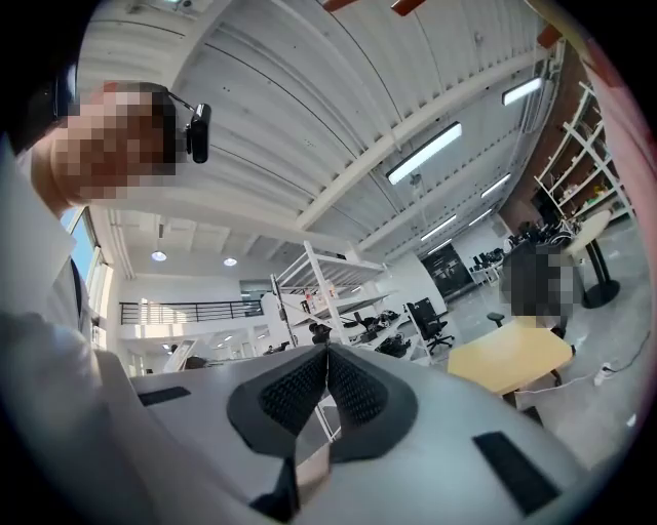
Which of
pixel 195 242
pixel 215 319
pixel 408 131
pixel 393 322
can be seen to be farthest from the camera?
pixel 215 319

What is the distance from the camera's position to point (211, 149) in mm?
1006

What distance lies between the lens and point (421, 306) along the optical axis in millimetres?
4939

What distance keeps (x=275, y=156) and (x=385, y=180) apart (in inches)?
65.39

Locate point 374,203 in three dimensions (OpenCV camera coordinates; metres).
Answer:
(0.817, -1.090, 2.578)

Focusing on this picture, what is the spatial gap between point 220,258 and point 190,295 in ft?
6.406

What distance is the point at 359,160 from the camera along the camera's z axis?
165.8cm

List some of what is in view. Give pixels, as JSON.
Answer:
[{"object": "garment", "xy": [634, 153]}]

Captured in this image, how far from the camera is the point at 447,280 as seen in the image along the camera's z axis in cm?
476.7

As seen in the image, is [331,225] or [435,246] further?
[435,246]

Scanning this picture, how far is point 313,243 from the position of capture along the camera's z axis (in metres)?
2.612

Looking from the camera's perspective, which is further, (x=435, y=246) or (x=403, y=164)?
(x=435, y=246)

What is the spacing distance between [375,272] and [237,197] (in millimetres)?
2184

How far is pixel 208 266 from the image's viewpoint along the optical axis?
542.4 centimetres

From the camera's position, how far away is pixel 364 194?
7.549 feet

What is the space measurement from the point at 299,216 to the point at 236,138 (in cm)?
131.3

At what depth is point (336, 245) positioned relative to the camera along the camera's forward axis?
9.827 feet

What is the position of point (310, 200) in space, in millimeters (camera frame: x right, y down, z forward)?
(-240, -901, 2059)
